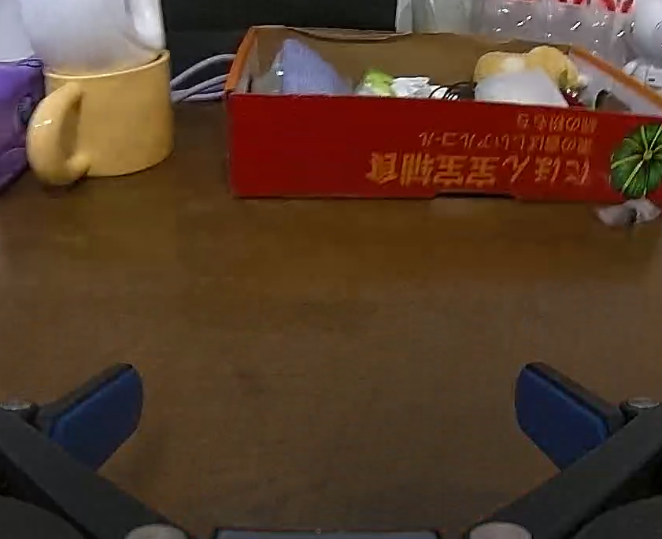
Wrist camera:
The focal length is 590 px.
What's the camera depth reading for the surface at column 290, row 318 (cm)?
Roughly 28 cm.
the depth at the surface at column 382, row 55 (cm)?
I'd estimate 54 cm.
How much distance separates the camera from the surface at column 356, row 72 (cm)?
The camera is 55 cm from the surface at column 356, row 72.
How far back from the lens is the surface at column 532, row 510 (cm)?
7 cm, roughly.
